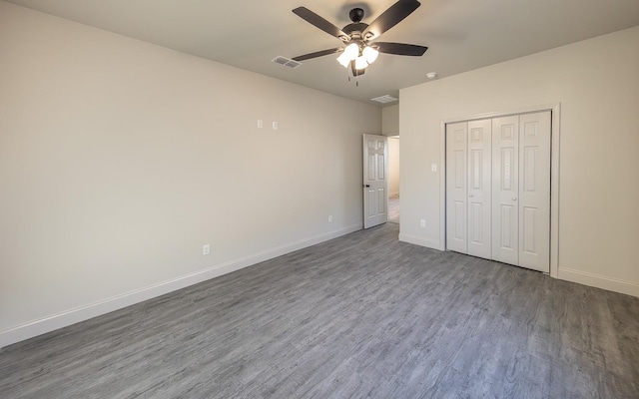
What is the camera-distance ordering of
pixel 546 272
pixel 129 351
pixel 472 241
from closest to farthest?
pixel 129 351
pixel 546 272
pixel 472 241

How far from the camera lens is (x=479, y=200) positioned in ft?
13.0

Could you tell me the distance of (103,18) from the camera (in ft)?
7.96

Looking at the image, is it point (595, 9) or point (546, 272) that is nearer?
point (595, 9)

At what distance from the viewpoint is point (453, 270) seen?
3.56 m

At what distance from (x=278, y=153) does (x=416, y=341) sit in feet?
10.2

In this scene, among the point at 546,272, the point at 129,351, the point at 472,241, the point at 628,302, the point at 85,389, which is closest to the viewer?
the point at 85,389

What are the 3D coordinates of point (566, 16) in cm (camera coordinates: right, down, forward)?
(230, -171, 249)

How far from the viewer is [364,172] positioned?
567cm

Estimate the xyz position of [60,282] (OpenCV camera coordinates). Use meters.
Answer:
(-2.41, 0.77, 2.48)

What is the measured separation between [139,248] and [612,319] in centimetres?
466

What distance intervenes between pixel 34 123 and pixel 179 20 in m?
1.55

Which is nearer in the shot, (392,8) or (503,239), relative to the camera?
(392,8)

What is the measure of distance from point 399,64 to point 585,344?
3418 millimetres

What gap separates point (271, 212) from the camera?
4137 millimetres

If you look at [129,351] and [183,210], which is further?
[183,210]

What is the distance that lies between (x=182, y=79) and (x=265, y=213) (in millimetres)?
2034

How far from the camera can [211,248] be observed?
349 cm

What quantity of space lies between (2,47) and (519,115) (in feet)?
17.7

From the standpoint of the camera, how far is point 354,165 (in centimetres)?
556

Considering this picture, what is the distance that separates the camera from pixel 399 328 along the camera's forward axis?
2.35m

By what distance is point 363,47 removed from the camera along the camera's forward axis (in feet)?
7.91

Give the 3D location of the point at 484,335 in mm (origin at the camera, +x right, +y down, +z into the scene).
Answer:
(1383, 1140, 2234)
